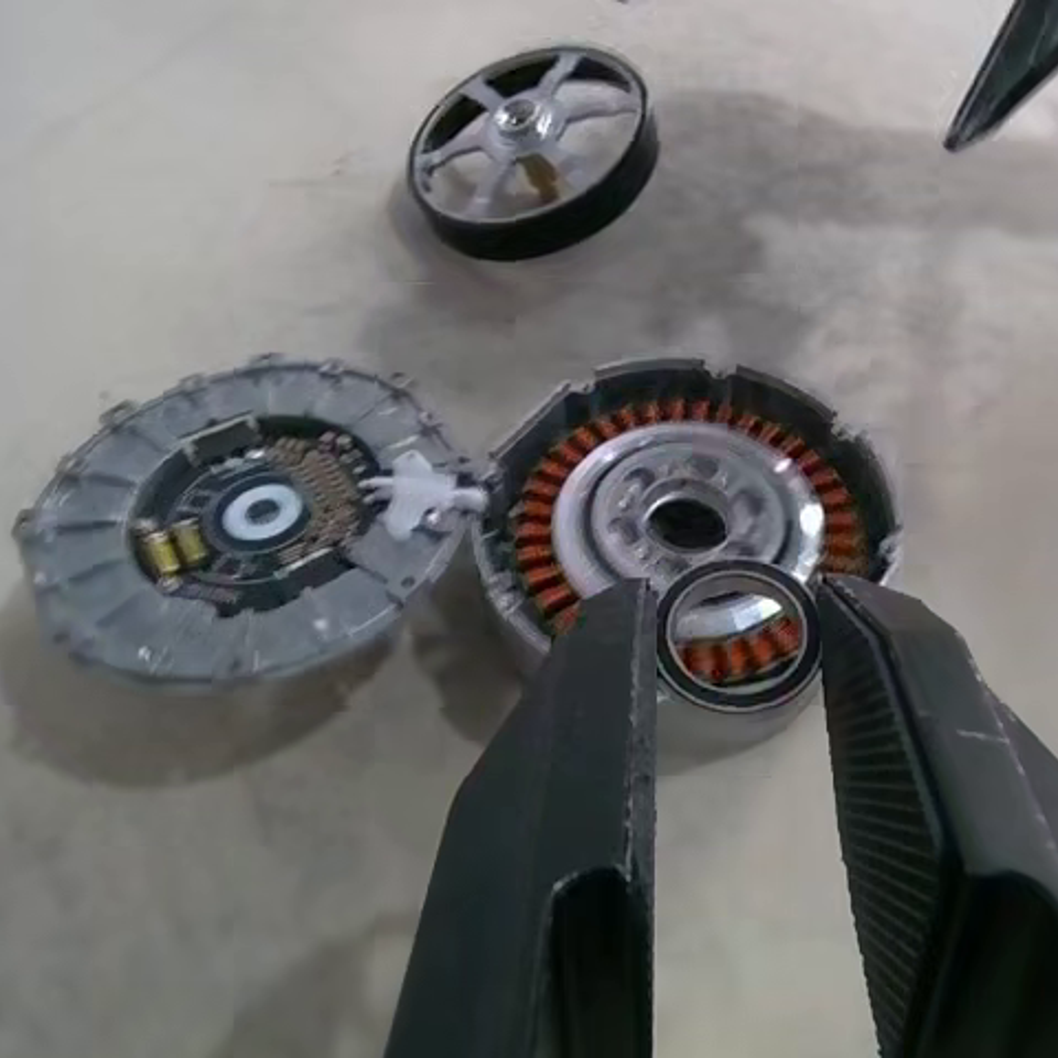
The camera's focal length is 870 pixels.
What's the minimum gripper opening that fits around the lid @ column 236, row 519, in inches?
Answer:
3.5 in
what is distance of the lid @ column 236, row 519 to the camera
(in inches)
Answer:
7.5 in
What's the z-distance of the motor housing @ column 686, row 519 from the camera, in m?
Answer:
0.199 m
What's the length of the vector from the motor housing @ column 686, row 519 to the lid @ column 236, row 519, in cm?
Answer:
10.0 cm
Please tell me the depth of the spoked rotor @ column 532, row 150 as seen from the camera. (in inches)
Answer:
10.9 in
